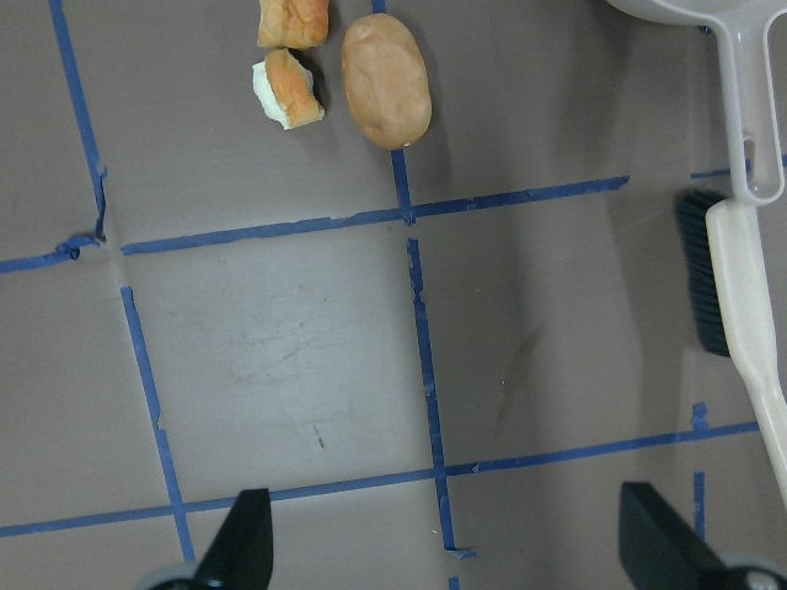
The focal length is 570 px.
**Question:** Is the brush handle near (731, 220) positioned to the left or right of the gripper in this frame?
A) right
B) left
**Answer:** A)

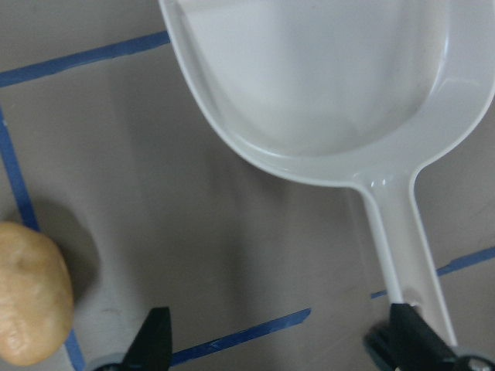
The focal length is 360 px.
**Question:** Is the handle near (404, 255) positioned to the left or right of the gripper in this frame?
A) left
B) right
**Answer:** B)

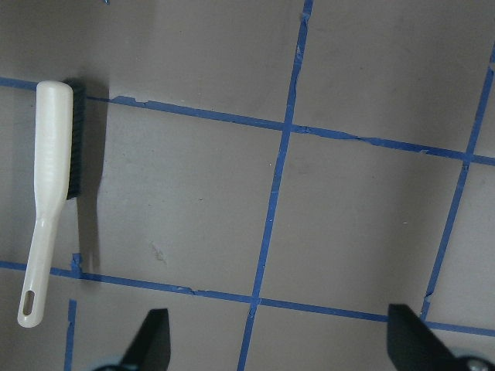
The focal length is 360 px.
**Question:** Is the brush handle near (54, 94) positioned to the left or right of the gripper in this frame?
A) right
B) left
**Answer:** B)

